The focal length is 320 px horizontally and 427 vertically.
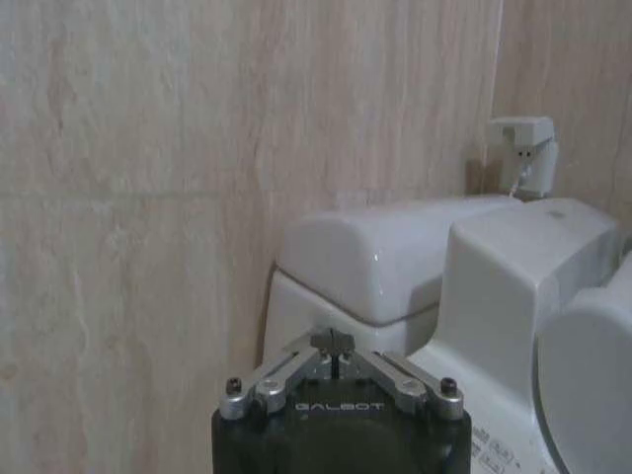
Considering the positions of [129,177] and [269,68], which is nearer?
[129,177]

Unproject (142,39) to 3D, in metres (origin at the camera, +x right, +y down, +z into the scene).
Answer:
(-0.163, -0.139, 0.290)

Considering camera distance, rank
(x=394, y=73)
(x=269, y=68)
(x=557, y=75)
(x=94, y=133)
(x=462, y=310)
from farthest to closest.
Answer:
1. (x=557, y=75)
2. (x=394, y=73)
3. (x=269, y=68)
4. (x=94, y=133)
5. (x=462, y=310)

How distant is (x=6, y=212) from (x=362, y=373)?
0.920 feet

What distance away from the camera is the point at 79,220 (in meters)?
0.272

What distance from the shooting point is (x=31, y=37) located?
24.2 cm

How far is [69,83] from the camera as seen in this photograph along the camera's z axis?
10.19 inches

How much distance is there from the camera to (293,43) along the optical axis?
1.312 feet

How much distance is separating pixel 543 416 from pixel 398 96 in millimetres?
449

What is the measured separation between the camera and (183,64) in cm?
31.6

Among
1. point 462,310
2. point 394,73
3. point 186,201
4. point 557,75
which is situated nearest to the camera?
point 462,310

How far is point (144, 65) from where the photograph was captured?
0.963 feet

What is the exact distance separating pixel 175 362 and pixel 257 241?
0.443ft

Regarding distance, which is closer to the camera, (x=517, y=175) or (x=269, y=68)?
(x=269, y=68)

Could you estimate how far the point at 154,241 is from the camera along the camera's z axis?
0.314 meters

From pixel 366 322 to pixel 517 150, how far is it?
2.163ft

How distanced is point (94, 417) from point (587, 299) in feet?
1.281

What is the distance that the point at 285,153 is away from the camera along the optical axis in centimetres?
41.1

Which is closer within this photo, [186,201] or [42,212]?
[42,212]

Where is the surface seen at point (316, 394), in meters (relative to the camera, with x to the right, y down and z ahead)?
(-0.002, 0.050, 0.141)

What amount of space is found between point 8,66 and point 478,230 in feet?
1.196

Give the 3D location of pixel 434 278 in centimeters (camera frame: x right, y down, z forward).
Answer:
(11.1, 2.6, 31.3)

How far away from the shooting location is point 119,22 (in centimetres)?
27.7
